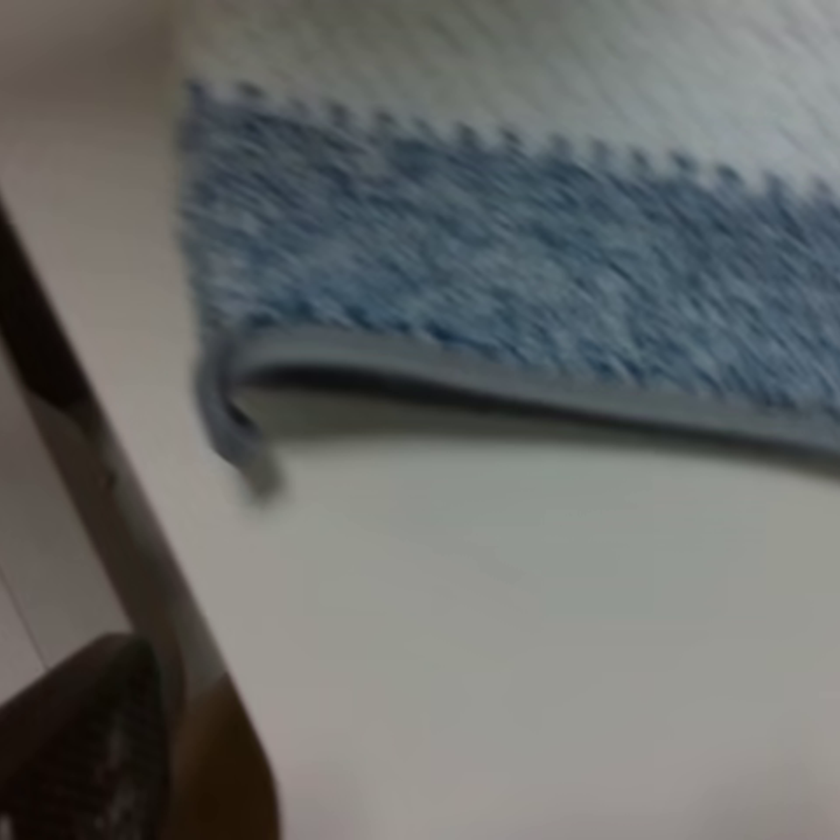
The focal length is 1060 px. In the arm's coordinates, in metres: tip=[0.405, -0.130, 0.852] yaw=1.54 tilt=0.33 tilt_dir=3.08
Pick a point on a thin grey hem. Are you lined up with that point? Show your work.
Thin grey hem: at (284, 354)
Where the gripper would land: (535, 524)
Offset right in the image: about -0.046 m
Offset up in the image: about 0.037 m
Image right, in the arm's axes = (cos(yaw), sin(yaw)) = (cos(1.54), sin(1.54)) = (0.031, 1.000)
Image up, in the arm's axes = (-sin(yaw), cos(yaw)) = (-1.000, 0.031)
Move = offset right * image right + offset up * image up = -0.046 * (0.031, 1.000) + 0.037 * (-1.000, 0.031) = (-0.038, -0.045) m
Target = tip + move = (0.405, -0.130) + (-0.038, -0.045) = (0.367, -0.175) m
Distance to move = sqrt((-0.038)^2 + (-0.045)^2) = 0.059 m
Lined up (within 0.02 m)? 0.059 >= 0.02, so no
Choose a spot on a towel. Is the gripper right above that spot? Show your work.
Towel: at (784, 223)
Where the gripper would land: (535, 524)
Offset right in the image: about 0.047 m
Offset up in the image: about 0.063 m
Image right, in the arm's axes = (cos(yaw), sin(yaw)) = (cos(1.54), sin(1.54)) = (0.031, 1.000)
Image up, in the arm's axes = (-sin(yaw), cos(yaw)) = (-1.000, 0.031)
Move = offset right * image right + offset up * image up = 0.047 * (0.031, 1.000) + 0.063 * (-1.000, 0.031) = (-0.062, 0.049) m
Target = tip + move = (0.405, -0.130) + (-0.062, 0.049) = (0.343, -0.081) m
Distance to move = sqrt((-0.062)^2 + 0.049^2) = 0.079 m
Lined up (within 0.02 m)? 0.079 >= 0.02, so no
